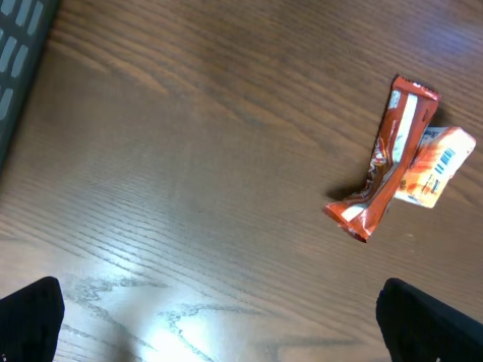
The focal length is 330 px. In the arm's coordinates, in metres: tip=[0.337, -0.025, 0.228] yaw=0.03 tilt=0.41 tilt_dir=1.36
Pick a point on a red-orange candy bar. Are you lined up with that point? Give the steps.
Red-orange candy bar: at (357, 213)
Going straight down, the gripper lands at: (193, 199)
Offset right in the picture ~ 0.154 m
Offset up in the picture ~ -0.010 m
Picture right, in the arm's axes = (cos(yaw), sin(yaw)) = (cos(0.03), sin(0.03)) = (1.000, 0.030)
Picture up, in the arm's axes = (-sin(yaw), cos(yaw)) = (-0.030, 1.000)
Move = offset right * picture right + offset up * picture up = 0.154 * (1.000, 0.030) + (-0.010) * (-0.030, 1.000) = (0.154, -0.005) m
New position = tip + move = (0.337, -0.025) + (0.154, -0.005) = (0.491, -0.030) m
Distance to move = sqrt(0.154**2 + (-0.005)**2) = 0.154 m
Lined up (within 0.02 m)? 0.154 >= 0.02, so no
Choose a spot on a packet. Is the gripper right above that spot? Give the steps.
Packet: at (445, 147)
Going straight down, the gripper lands at: (193, 199)
Offset right in the picture ~ 0.226 m
Offset up in the picture ~ 0.053 m
Picture right, in the arm's axes = (cos(yaw), sin(yaw)) = (cos(0.03), sin(0.03)) = (1.000, 0.030)
Picture up, in the arm's axes = (-sin(yaw), cos(yaw)) = (-0.030, 1.000)
Move = offset right * picture right + offset up * picture up = 0.226 * (1.000, 0.030) + 0.053 * (-0.030, 1.000) = (0.224, 0.060) m
New position = tip + move = (0.337, -0.025) + (0.224, 0.060) = (0.561, 0.035) m
Distance to move = sqrt(0.224**2 + 0.060**2) = 0.232 m
Lined up (within 0.02 m)? 0.232 >= 0.02, so no
